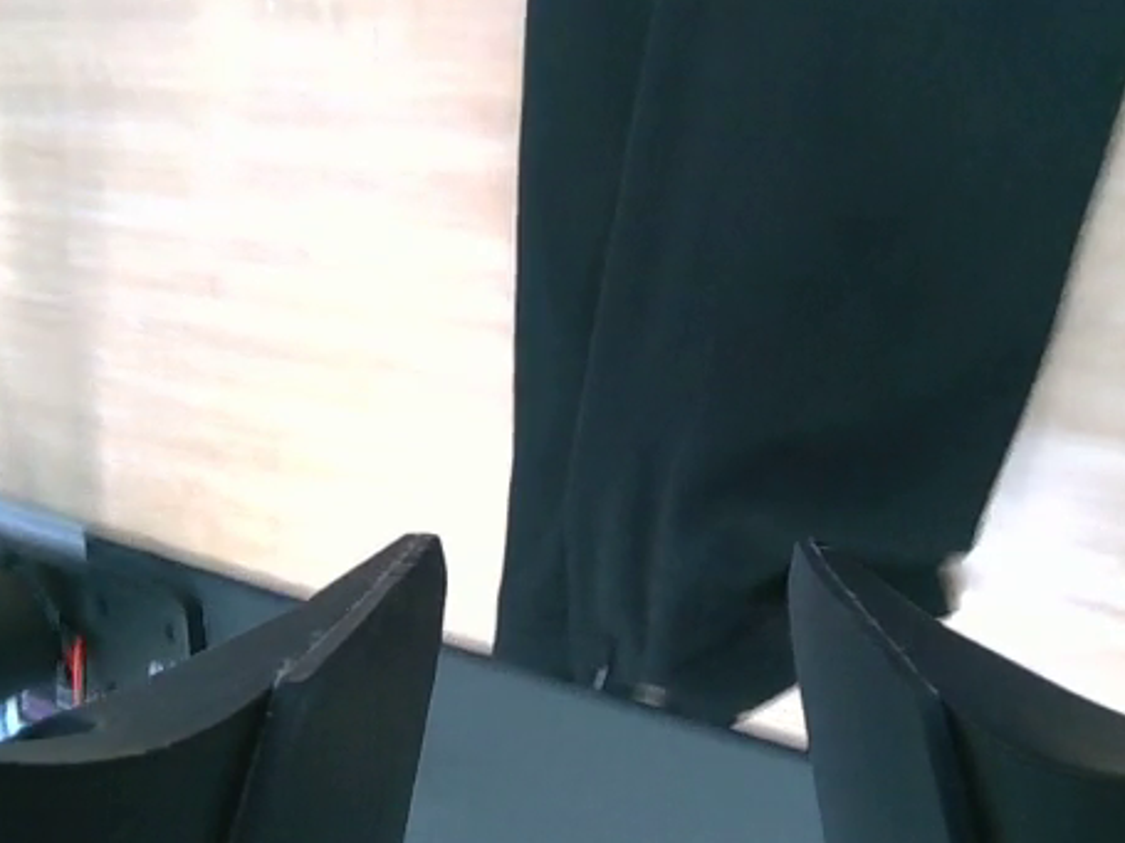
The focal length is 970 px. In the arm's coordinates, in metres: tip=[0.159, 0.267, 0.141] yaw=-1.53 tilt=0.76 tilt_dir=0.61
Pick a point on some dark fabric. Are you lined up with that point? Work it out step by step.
Dark fabric: pixel (827, 82)
Going straight down, the gripper lands at: (838, 412)
Gap right in the image ≈ -0.008 m
Gap up in the image ≈ 0.083 m
Image right, in the arm's axes = (cos(yaw), sin(yaw)) = (cos(-1.53), sin(-1.53)) = (0.041, -0.999)
Image up, in the arm's axes = (-sin(yaw), cos(yaw)) = (0.999, 0.041)
Move = gap right × image right + gap up × image up = -0.008 × (0.041, -0.999) + 0.083 × (0.999, 0.041) = (0.083, 0.011) m
Target = tip + move = (0.159, 0.267) + (0.083, 0.011) = (0.242, 0.278) m
Length of the move = √(0.083² + 0.011²) = 0.084 m
Lined up (within 0.02 m)? 0.084 ≥ 0.02, so no
